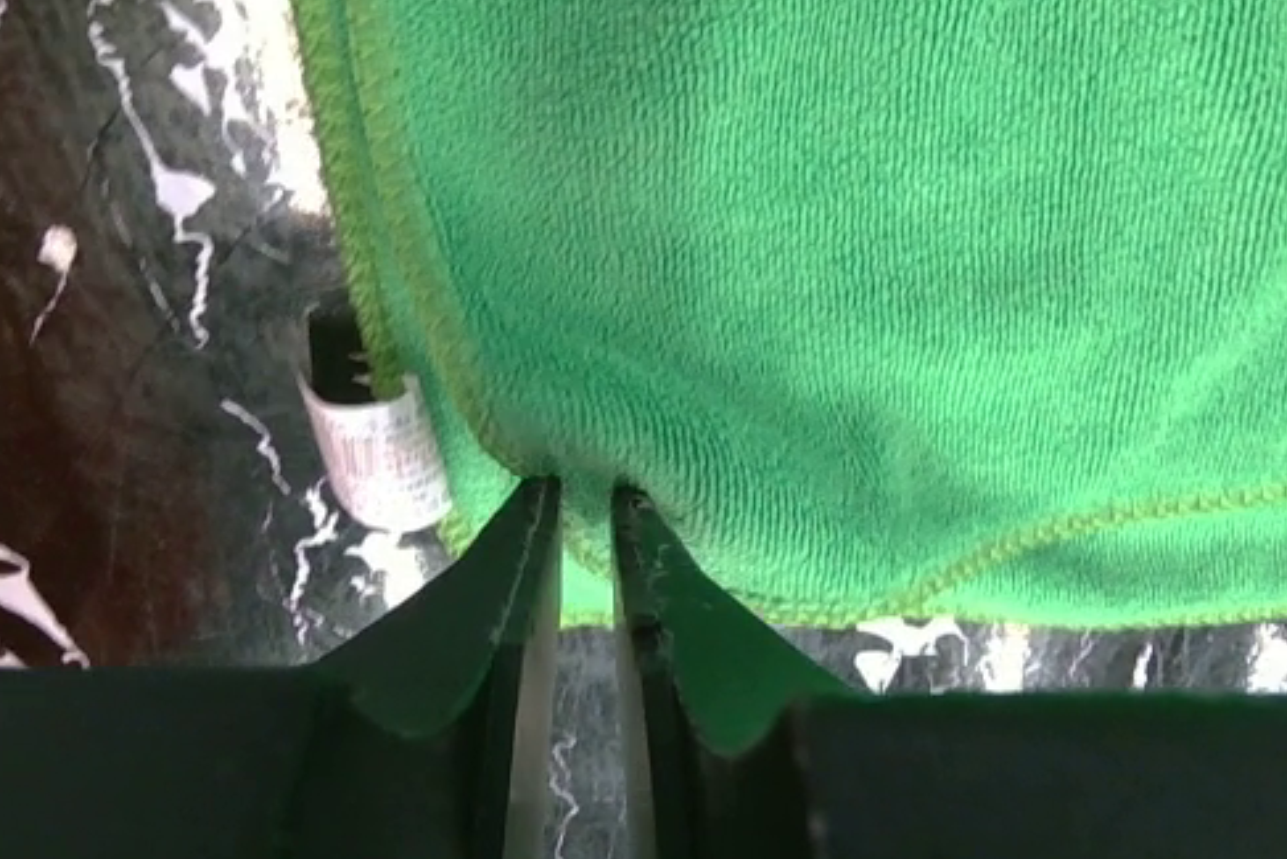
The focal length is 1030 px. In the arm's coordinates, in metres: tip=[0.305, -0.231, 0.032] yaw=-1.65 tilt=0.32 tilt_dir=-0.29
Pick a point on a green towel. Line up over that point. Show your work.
Green towel: at (886, 146)
Going straight down, the gripper lands at: (583, 486)
Error right in the picture ≈ 0.040 m
Error up in the picture ≈ 0.050 m
Picture right, in the arm's axes = (cos(yaw), sin(yaw)) = (cos(-1.65), sin(-1.65)) = (-0.079, -0.997)
Picture up, in the arm's axes = (-sin(yaw), cos(yaw)) = (0.997, -0.079)
Move = error right * picture right + error up * picture up = 0.040 * (-0.079, -0.997) + 0.050 * (0.997, -0.079) = (0.047, -0.044) m
Goal = tip + move = (0.305, -0.231) + (0.047, -0.044) = (0.352, -0.275) m
Distance to move = sqrt(0.047^2 + (-0.044)^2) = 0.064 m
Lined up already (within 0.02 m)? 0.064 >= 0.02, so no
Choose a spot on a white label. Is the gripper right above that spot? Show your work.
White label: at (379, 450)
Going straight down, the gripper lands at: (583, 486)
Error right in the picture ≈ -0.030 m
Error up in the picture ≈ 0.006 m
Picture right, in the arm's axes = (cos(yaw), sin(yaw)) = (cos(-1.65), sin(-1.65)) = (-0.079, -0.997)
Picture up, in the arm's axes = (-sin(yaw), cos(yaw)) = (0.997, -0.079)
Move = error right * picture right + error up * picture up = -0.030 * (-0.079, -0.997) + 0.006 * (0.997, -0.079) = (0.008, 0.029) m
Goal = tip + move = (0.305, -0.231) + (0.008, 0.029) = (0.313, -0.202) m
Distance to move = sqrt(0.008^2 + 0.029^2) = 0.030 m
Lined up (within 0.02 m)? 0.030 >= 0.02, so no
